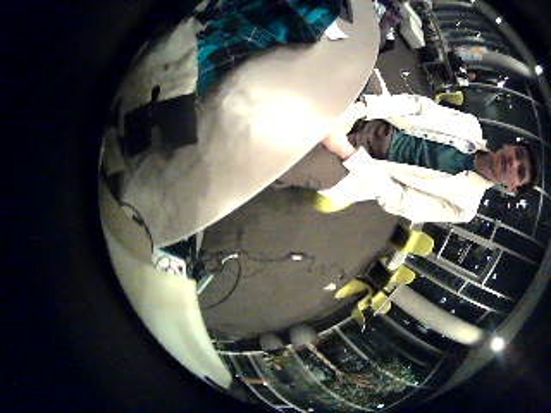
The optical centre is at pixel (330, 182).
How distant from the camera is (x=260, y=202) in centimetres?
84.4

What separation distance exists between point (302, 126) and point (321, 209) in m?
0.538

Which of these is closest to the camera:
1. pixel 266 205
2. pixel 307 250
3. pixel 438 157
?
pixel 438 157

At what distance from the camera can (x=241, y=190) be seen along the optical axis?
137 mm

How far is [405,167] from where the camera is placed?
421 mm

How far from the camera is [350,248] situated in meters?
1.596

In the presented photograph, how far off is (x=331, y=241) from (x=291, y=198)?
721 mm

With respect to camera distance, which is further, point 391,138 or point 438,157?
point 391,138

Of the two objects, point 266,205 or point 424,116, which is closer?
point 424,116

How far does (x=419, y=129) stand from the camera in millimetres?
425

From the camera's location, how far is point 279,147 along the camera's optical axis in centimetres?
15.1

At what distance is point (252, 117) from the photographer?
0.123 metres

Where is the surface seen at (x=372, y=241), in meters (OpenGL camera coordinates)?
(0.673, -0.959, -1.901)

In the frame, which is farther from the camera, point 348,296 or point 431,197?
point 348,296

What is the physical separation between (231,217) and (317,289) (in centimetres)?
155.5

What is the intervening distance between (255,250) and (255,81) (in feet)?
3.807

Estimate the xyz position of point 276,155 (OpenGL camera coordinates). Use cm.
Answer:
(-6.8, 3.3, -15.2)

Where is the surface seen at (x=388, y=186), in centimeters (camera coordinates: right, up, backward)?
(20.8, -1.7, -44.4)

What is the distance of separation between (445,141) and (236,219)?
1228 millimetres

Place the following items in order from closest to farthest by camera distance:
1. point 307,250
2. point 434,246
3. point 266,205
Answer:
point 266,205 → point 307,250 → point 434,246

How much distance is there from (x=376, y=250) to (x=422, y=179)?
84.40 inches

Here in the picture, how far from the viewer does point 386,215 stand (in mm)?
1925

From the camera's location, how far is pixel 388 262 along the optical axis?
101.37 inches
